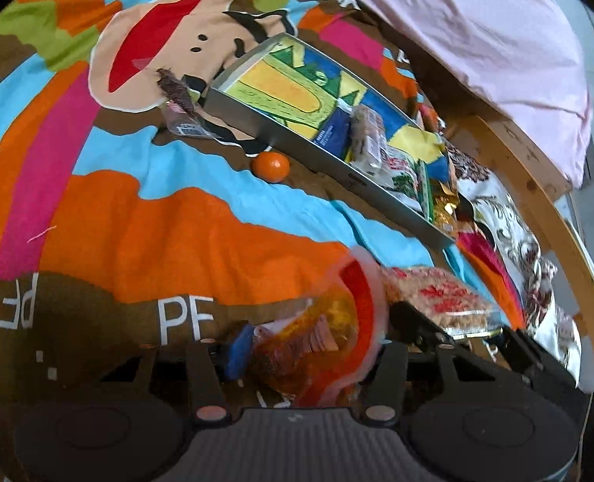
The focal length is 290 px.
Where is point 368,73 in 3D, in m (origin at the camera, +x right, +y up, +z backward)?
(0.135, 0.320, -0.469)

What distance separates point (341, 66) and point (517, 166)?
0.443 m

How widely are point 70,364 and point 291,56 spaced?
48.0cm

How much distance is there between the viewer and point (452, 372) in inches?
2.76

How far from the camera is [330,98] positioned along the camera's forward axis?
404 millimetres

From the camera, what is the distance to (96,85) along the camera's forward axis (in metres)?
0.175

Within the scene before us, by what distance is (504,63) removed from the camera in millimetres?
479

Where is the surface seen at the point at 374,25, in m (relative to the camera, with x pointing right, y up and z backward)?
(0.177, 0.501, -0.506)

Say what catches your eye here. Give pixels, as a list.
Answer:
- orange packet (325,340)

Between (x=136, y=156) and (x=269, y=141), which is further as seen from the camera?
(x=269, y=141)

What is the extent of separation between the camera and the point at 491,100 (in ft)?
1.780

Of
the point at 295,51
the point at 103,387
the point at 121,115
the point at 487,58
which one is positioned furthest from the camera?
the point at 487,58

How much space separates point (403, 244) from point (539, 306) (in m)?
0.234

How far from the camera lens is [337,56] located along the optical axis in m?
0.436

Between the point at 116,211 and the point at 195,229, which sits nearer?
the point at 116,211

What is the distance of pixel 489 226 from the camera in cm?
40.8

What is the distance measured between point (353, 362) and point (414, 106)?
563mm

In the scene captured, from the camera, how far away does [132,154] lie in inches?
6.40
